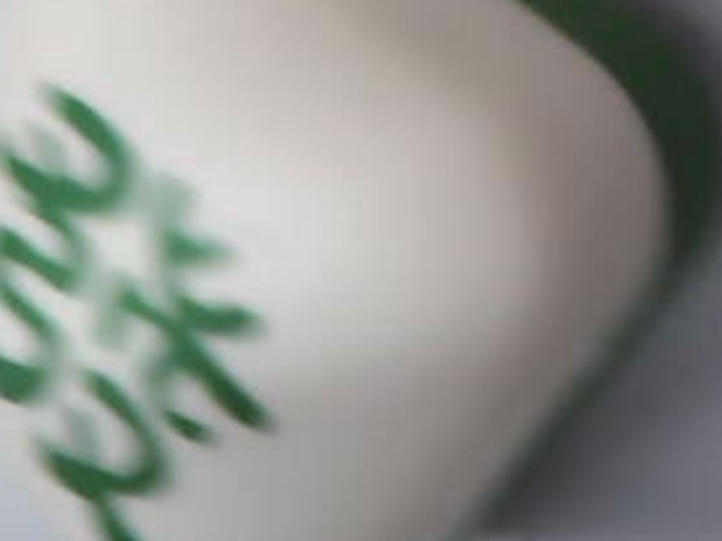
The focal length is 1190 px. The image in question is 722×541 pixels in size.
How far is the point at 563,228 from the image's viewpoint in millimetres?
116

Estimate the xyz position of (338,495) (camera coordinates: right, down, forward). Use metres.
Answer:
(-0.003, 0.025, 0.133)

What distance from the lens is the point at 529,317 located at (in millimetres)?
118

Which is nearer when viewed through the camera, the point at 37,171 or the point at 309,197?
the point at 309,197

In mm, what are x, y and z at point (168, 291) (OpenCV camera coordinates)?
(-21, 2, 129)

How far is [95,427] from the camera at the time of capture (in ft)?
0.472

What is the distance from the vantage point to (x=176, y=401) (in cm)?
13.4

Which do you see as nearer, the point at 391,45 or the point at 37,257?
the point at 391,45

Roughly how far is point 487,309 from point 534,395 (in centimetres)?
1.5

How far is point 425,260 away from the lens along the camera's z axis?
11.6 centimetres

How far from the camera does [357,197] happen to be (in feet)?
0.382

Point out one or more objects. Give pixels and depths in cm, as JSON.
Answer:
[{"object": "mahjong", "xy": [302, 252], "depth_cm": 12.0}]

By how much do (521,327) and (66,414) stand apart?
0.060 m

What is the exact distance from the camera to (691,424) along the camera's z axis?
0.168 metres

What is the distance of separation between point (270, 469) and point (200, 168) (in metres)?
0.035

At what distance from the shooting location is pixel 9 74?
0.141 m

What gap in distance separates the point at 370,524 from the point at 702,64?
7.0cm
